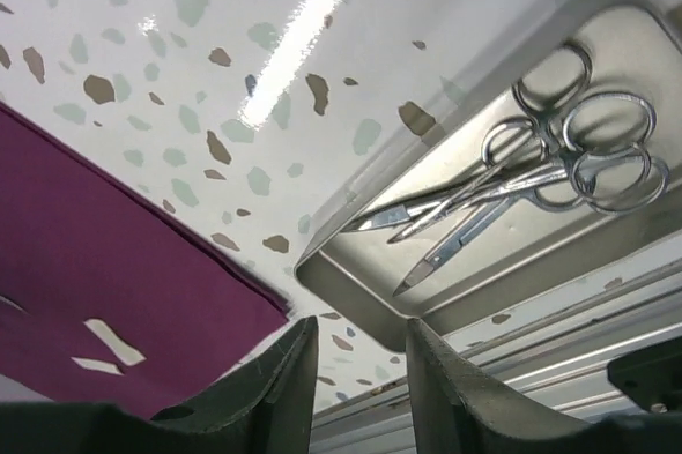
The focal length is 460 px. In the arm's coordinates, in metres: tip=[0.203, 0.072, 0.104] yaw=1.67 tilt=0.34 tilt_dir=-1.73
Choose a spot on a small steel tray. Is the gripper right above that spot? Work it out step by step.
Small steel tray: at (534, 250)
Where the gripper would land: (430, 169)
Error right in the image ≈ 0.057 m
Error up in the image ≈ -0.039 m
Image right, in the arm's axes = (cos(yaw), sin(yaw)) = (cos(1.67), sin(1.67)) = (-0.099, 0.995)
Image up, in the arm's axes = (-sin(yaw), cos(yaw)) = (-0.995, -0.099)
Move = error right × image right + error up × image up = 0.057 × (-0.099, 0.995) + (-0.039) × (-0.995, -0.099) = (0.033, 0.061) m
New position = tip + move = (0.203, 0.072) + (0.033, 0.061) = (0.236, 0.133) m
Length of the move = √(0.033² + 0.061²) = 0.069 m
Lined up (within 0.02 m)? 0.069 ≥ 0.02, so no
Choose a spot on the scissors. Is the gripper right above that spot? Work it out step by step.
Scissors: at (580, 162)
Where the gripper would land: (430, 169)
Error right in the image ≈ 0.062 m
Error up in the image ≈ 0.017 m
Image right, in the arm's axes = (cos(yaw), sin(yaw)) = (cos(1.67), sin(1.67)) = (-0.099, 0.995)
Image up, in the arm's axes = (-sin(yaw), cos(yaw)) = (-0.995, -0.099)
Move = error right × image right + error up × image up = 0.062 × (-0.099, 0.995) + 0.017 × (-0.995, -0.099) = (-0.023, 0.060) m
New position = tip + move = (0.203, 0.072) + (-0.023, 0.060) = (0.180, 0.132) m
Length of the move = √((-0.023)² + 0.060²) = 0.064 m
Lined up (within 0.02 m)? 0.064 ≥ 0.02, so no
